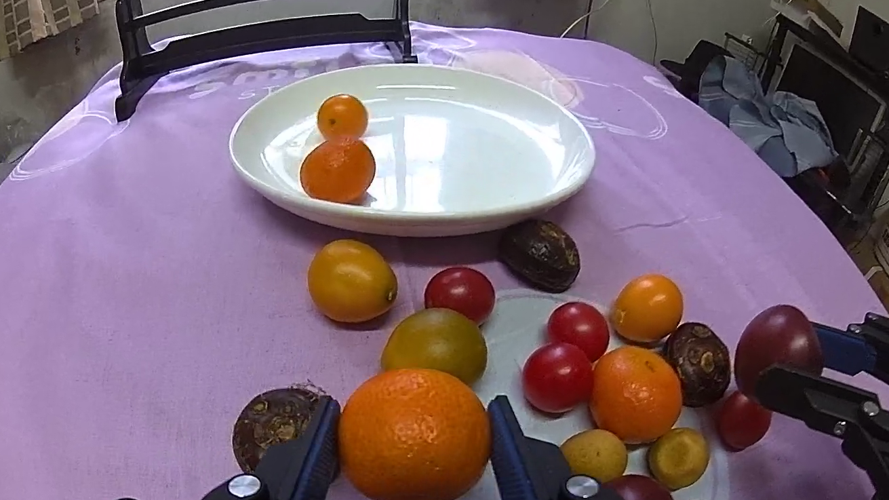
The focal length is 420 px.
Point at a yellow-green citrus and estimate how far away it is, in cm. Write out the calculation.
Position in the image: (434, 347)
Edge pixels: (390, 335), (487, 352)
Apparent span = √((487 − 390)² + (352 − 335)²) = 98 px
Real span ≈ 3.8 cm
Depth = focal length × real span ÷ apparent span = 420 × 3.8 ÷ 98 = 16.3 cm
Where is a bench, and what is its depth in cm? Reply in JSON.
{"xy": [78, 333], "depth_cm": 17.5}
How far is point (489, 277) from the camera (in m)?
0.22
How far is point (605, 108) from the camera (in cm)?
38.5
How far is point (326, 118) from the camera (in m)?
0.27
